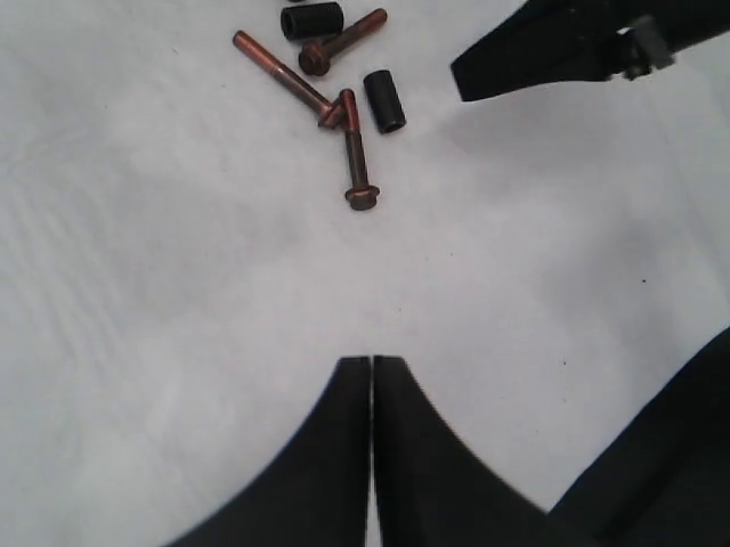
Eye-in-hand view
**Question:** Let me know the depth of the spot at <449, 24>.
(A) 12 cm
(B) 40 cm
(C) 21 cm
**Answer:** B

**Question:** Let me know the depth of the spot at <570, 523>.
(A) 35 cm
(B) 68 cm
**Answer:** A

**Question:** Let me know the depth of the spot at <642, 169>.
(A) 45 cm
(B) 20 cm
**Answer:** A

